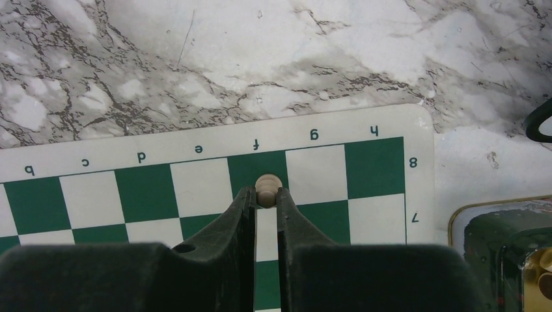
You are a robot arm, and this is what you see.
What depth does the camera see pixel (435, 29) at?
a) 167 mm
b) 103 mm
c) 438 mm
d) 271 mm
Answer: a
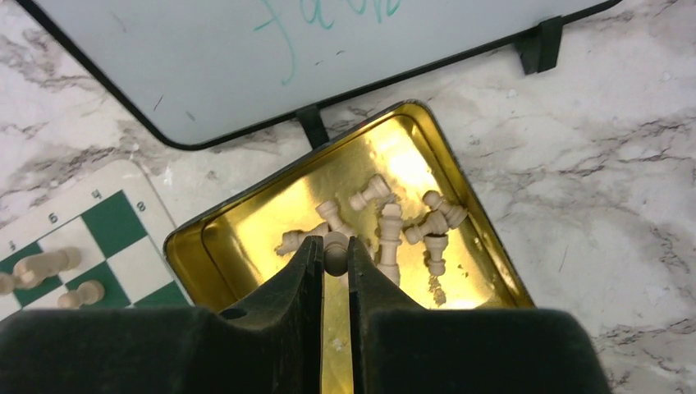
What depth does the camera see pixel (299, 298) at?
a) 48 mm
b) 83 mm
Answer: b
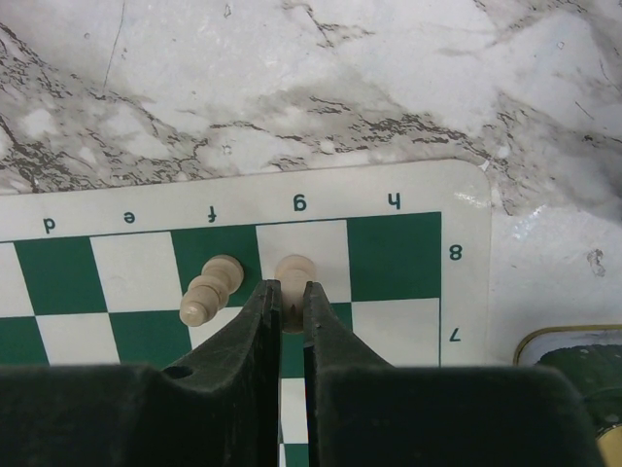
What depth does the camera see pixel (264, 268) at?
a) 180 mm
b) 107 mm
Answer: a
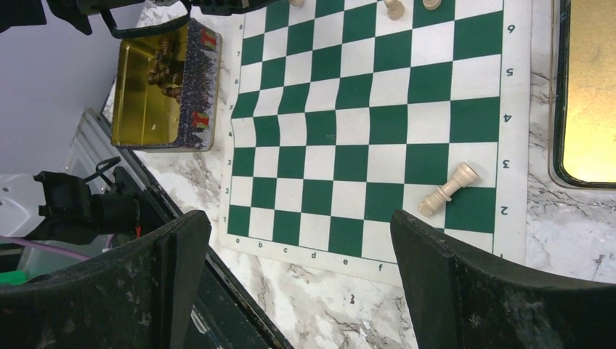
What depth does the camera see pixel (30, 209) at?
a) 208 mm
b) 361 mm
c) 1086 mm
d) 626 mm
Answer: b
